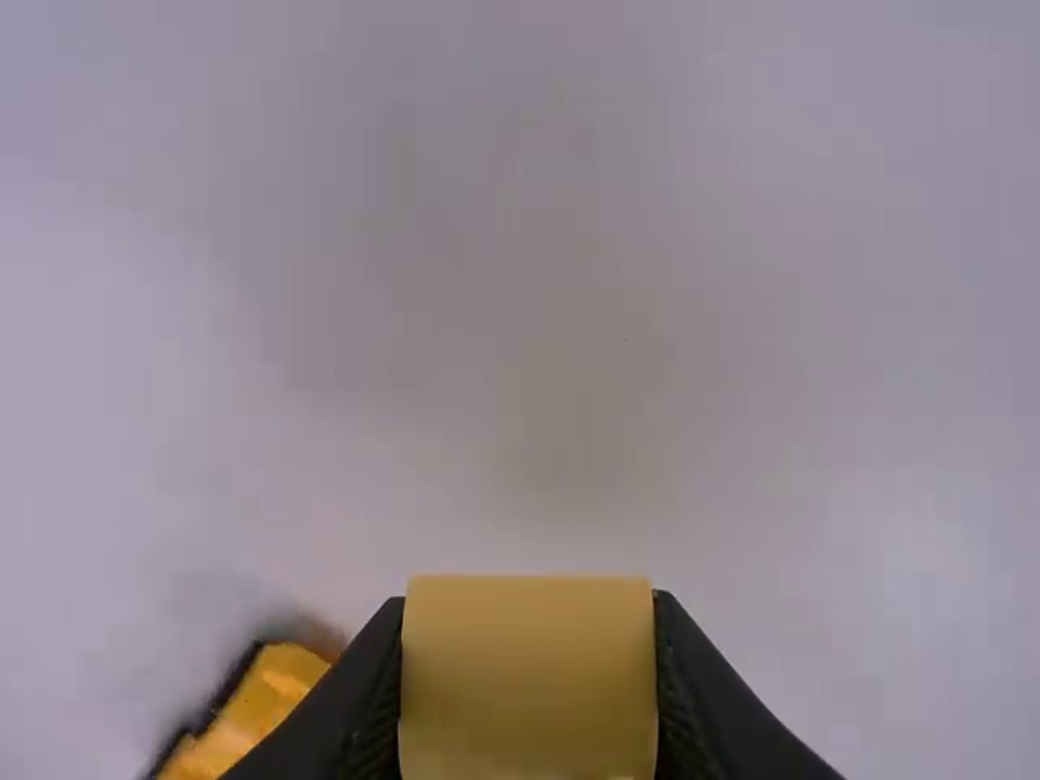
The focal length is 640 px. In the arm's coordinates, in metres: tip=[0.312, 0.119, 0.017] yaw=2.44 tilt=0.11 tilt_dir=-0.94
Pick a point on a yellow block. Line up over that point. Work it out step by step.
Yellow block: at (530, 673)
Spot straight below the gripper: (526, 631)
Gap right in the image ≈ 0.003 m
Gap up in the image ≈ 0.009 m (as if seen from straight overhead; perspective puts the point's pixel below the landing spot)
Image right, in the arm's axes = (cos(yaw), sin(yaw)) = (cos(2.44), sin(2.44)) = (-0.764, 0.645)
Image up, in the arm's axes = (-sin(yaw), cos(yaw)) = (-0.645, -0.764)
Move = gap right × image right + gap up × image up = 0.003 × (-0.764, 0.645) + 0.009 × (-0.645, -0.764) = (-0.008, -0.005) m
Goal = tip + move = (0.312, 0.119) + (-0.008, -0.005) = (0.304, 0.114) m
Distance to move = √((-0.008)² + (-0.005)²) = 0.009 m
Lined up before moving (within 0.02 m)? 0.009 < 0.02, so yes
